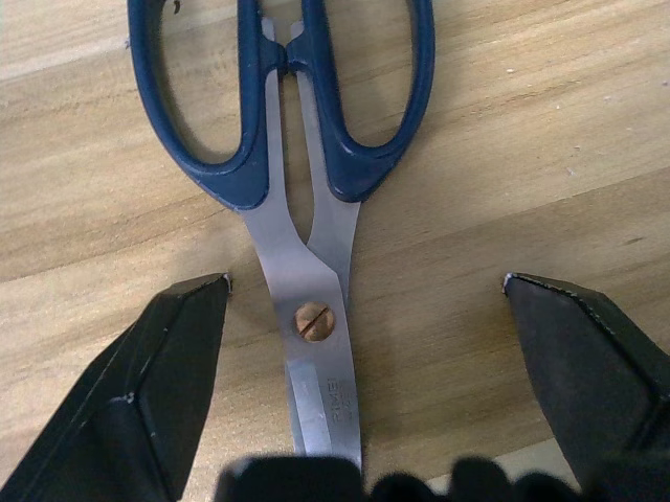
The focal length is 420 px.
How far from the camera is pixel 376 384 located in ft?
0.347

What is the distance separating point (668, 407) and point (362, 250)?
6.8cm

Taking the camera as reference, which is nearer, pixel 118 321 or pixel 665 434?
pixel 665 434

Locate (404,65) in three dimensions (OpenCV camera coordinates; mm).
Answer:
(19, -51, 110)

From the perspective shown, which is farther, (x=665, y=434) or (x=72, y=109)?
(x=72, y=109)

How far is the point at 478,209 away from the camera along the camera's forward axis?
0.356 ft

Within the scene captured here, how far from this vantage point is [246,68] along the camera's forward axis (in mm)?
103

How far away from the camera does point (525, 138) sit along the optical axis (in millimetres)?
110

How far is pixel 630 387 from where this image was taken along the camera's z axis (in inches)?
2.52

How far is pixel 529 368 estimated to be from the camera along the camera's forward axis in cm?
9.0

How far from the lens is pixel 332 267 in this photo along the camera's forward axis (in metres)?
0.104

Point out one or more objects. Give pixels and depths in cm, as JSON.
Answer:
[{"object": "blue-looped steel scissors", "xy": [298, 157], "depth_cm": 10.9}]

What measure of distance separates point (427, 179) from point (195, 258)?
0.065 m

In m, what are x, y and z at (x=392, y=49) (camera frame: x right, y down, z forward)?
(0.015, -0.055, 0.111)

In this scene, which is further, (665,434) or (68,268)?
(68,268)

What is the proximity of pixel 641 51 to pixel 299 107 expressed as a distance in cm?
9.5

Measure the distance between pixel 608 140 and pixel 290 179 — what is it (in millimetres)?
86

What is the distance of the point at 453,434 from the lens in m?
0.105
